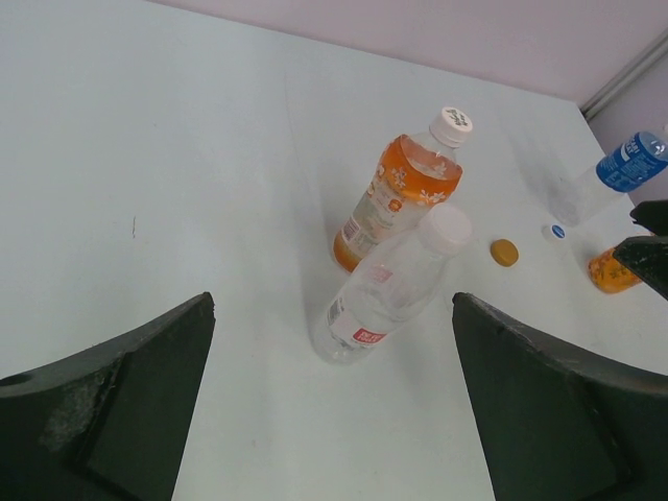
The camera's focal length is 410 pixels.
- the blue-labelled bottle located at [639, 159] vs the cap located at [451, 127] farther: the blue-labelled bottle
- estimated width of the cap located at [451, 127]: 0.027 m
